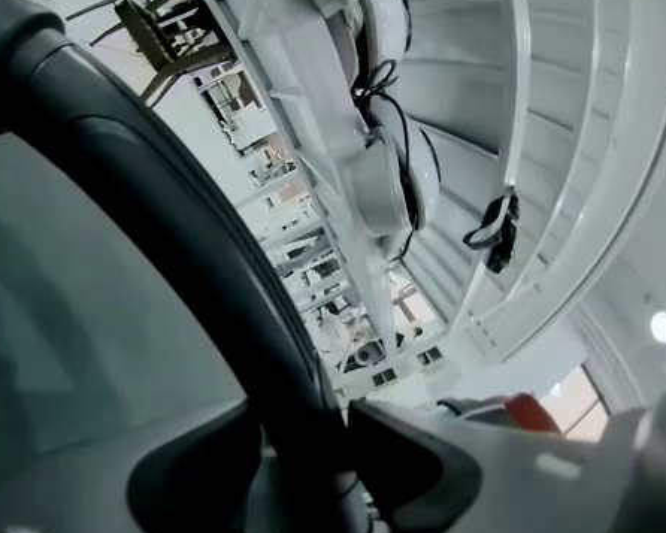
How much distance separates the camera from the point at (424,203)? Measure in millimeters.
That's 454 millimeters.
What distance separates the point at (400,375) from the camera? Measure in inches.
Looks like 139.2 inches.
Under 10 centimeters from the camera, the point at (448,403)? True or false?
false
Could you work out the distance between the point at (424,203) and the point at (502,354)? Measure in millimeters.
4185 millimeters or so.
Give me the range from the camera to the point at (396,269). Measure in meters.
The point at (396,269) sits about 1.655 meters away.
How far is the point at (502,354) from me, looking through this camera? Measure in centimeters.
Maybe 325.3 centimeters.
